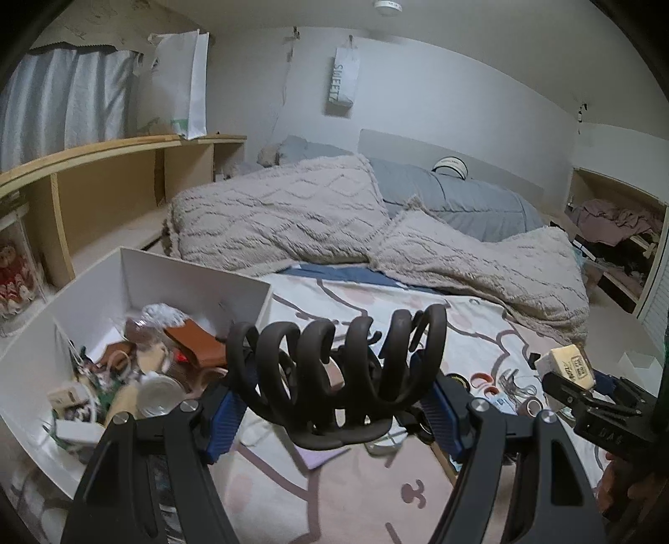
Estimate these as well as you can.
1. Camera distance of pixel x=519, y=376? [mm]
352 mm
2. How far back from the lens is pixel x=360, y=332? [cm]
8.5 cm
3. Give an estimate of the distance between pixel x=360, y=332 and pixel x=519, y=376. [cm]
44.9 cm
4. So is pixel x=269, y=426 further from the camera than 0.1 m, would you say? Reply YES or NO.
YES
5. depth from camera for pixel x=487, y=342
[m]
0.442 m
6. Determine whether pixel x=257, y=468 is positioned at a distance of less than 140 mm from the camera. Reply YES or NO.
NO
